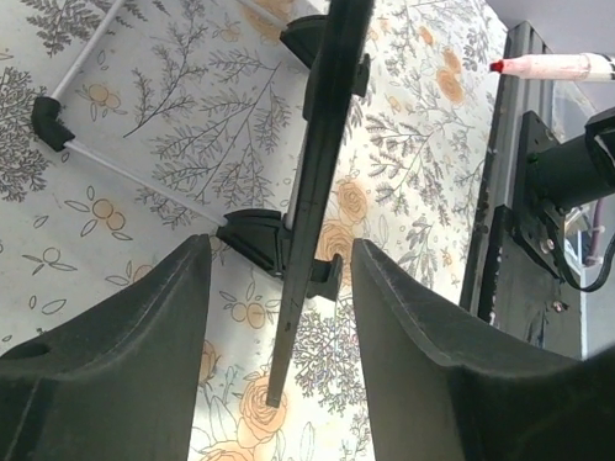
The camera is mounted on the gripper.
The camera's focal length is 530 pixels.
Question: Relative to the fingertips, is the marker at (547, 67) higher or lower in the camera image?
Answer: higher

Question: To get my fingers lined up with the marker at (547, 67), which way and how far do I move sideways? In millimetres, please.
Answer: right by 87

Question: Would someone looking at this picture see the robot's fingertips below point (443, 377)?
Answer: no

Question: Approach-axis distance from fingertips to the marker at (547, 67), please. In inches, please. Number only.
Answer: 2.3

